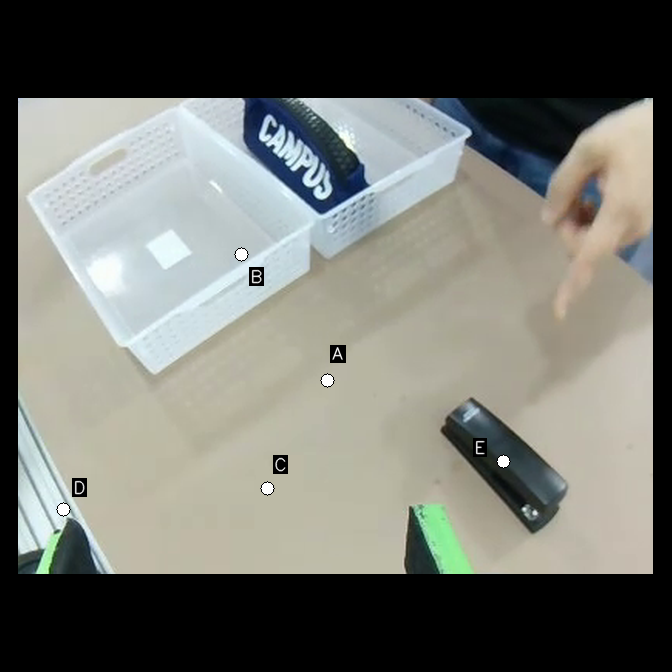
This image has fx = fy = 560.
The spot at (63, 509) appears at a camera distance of 23.4 inches.
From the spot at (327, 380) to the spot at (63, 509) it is 14.6 inches.
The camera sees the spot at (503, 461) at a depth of 16.1 inches.
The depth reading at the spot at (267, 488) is 17.8 inches.
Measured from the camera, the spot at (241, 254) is 23.2 inches away.
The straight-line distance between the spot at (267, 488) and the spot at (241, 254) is 10.1 inches.
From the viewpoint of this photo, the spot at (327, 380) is 19.9 inches away.
